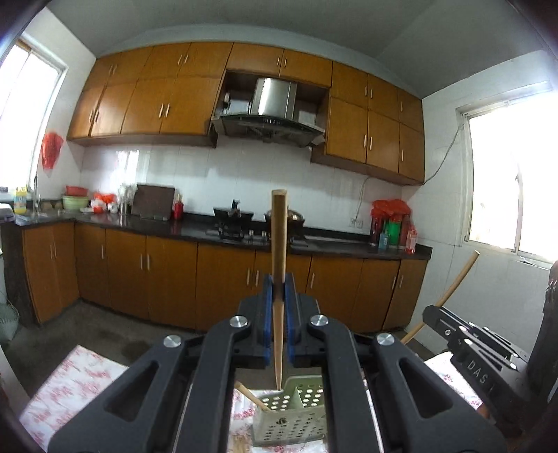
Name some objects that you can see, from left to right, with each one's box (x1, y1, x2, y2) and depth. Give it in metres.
wooden kitchen cabinet: [106, 229, 149, 320]; 1.196 m
wooden kitchen cabinet: [121, 78, 175, 134]; 1.278 m
wooden kitchen cabinet: [145, 236, 197, 329]; 1.253 m
wooden kitchen cabinet: [160, 77, 220, 135]; 1.337 m
wooden kitchen cabinet: [178, 42, 233, 79]; 1.289 m
wooden kitchen cabinet: [196, 244, 255, 331]; 1.312 m
stainless steel range hood: [212, 78, 324, 147]; 1.340 m
wooden kitchen cabinet: [226, 43, 284, 77]; 1.354 m
wooden kitchen cabinet: [279, 49, 332, 88]; 1.411 m
wooden kitchen cabinet: [306, 256, 363, 328]; 1.429 m
wooden kitchen cabinet: [326, 98, 368, 163]; 1.532 m
wooden kitchen cabinet: [330, 62, 369, 109]; 1.490 m
wooden kitchen cabinet: [350, 259, 400, 333]; 1.485 m
wooden kitchen cabinet: [366, 110, 400, 173]; 1.598 m
wooden kitchen cabinet: [382, 260, 428, 330]; 1.535 m
wooden kitchen cabinet: [399, 124, 425, 182]; 1.656 m

